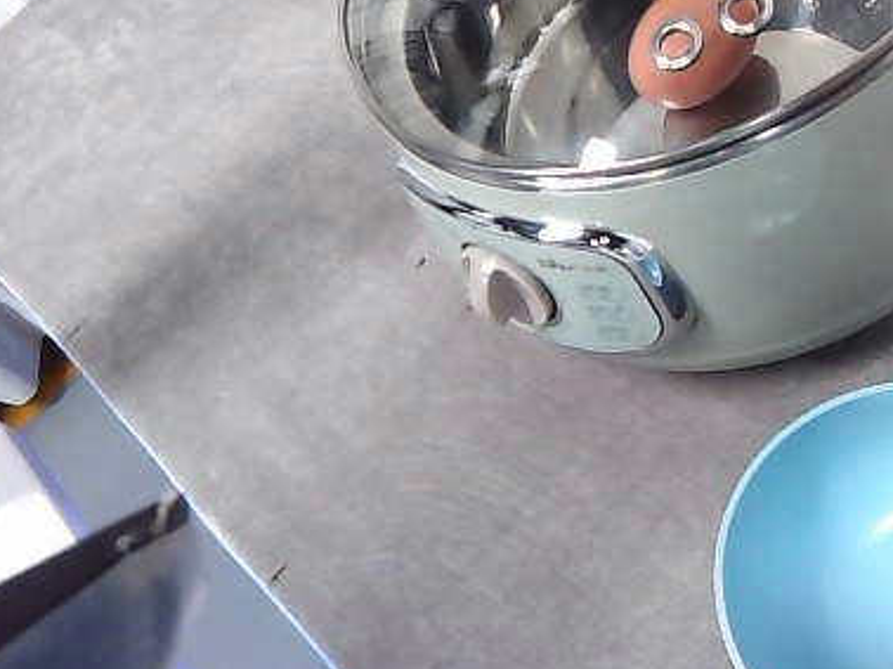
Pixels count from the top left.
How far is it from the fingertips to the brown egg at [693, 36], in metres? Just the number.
0.213
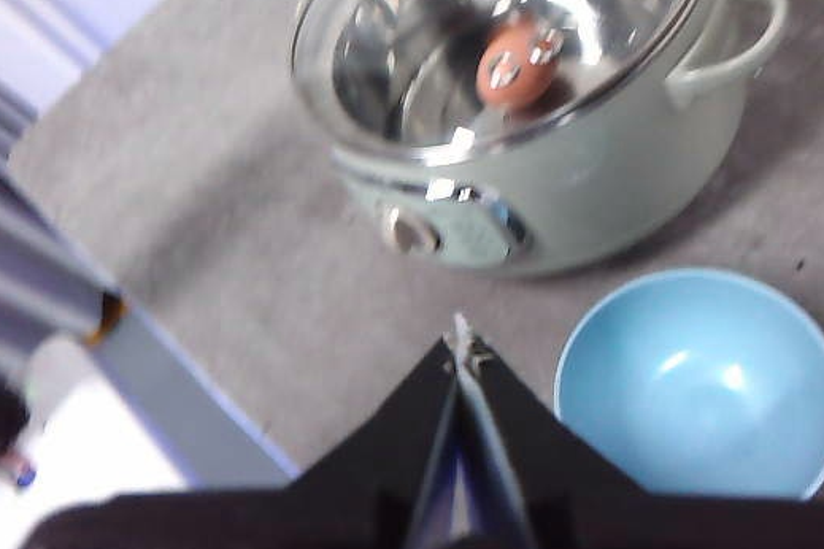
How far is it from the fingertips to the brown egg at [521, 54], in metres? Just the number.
0.220
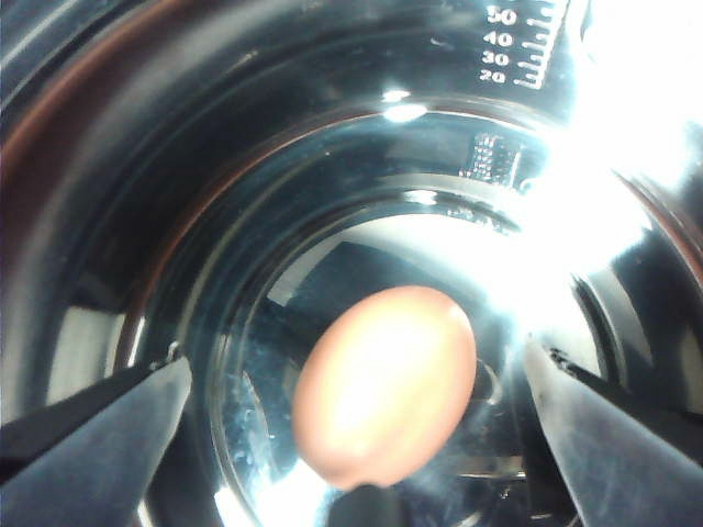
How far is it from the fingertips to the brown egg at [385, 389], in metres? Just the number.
0.020
